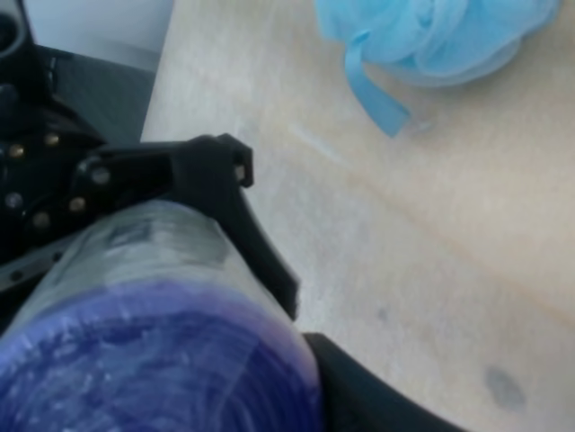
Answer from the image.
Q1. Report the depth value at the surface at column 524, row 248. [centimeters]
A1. 32 centimeters

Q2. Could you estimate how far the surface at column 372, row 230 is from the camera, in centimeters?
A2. 44 centimeters

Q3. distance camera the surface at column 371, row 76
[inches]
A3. 17 inches

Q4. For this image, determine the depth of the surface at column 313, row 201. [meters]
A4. 0.52 meters

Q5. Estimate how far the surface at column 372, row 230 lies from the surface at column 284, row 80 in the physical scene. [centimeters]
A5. 23 centimeters

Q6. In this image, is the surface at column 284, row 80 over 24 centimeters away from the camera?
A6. Yes

